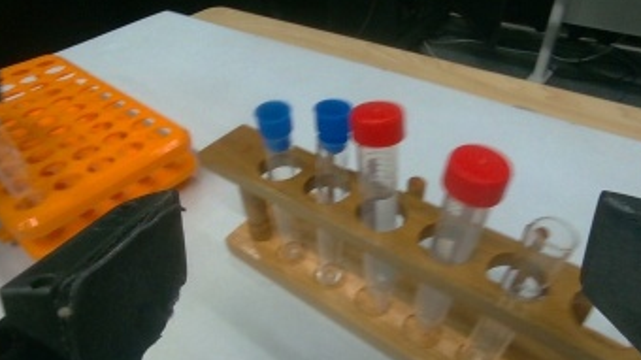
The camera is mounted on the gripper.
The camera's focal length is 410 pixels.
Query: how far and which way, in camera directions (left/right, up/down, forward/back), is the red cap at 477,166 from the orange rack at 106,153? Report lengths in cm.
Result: 20.7 cm to the right, then 1.5 cm down, then 15.5 cm back
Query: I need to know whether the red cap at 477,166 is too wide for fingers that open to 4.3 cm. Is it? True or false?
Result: false
